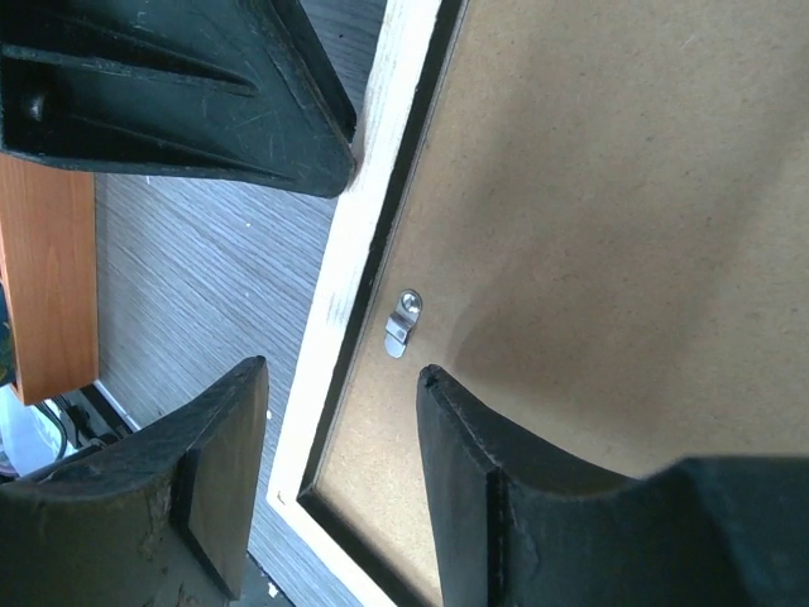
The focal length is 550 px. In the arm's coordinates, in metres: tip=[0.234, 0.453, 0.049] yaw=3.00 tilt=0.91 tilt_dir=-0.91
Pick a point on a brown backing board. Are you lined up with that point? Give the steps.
Brown backing board: pixel (642, 253)
Going straight down, the gripper lands at: (401, 350)
Offset right in the picture ≈ 0.063 m
Offset up in the picture ≈ 0.038 m
Picture right, in the arm's axes = (cos(yaw), sin(yaw)) = (cos(3.00), sin(3.00)) = (-0.990, 0.141)
Picture up, in the arm's axes = (-sin(yaw), cos(yaw)) = (-0.141, -0.990)
Move = offset right × picture right + offset up × picture up = 0.063 × (-0.990, 0.141) + 0.038 × (-0.141, -0.990) = (-0.068, -0.029) m
Target = tip + move = (0.234, 0.453) + (-0.068, -0.029) = (0.166, 0.424) m
Length of the move = √((-0.068)² + (-0.029)²) = 0.074 m
Lined up (within 0.02 m)? 0.074 ≥ 0.02, so no
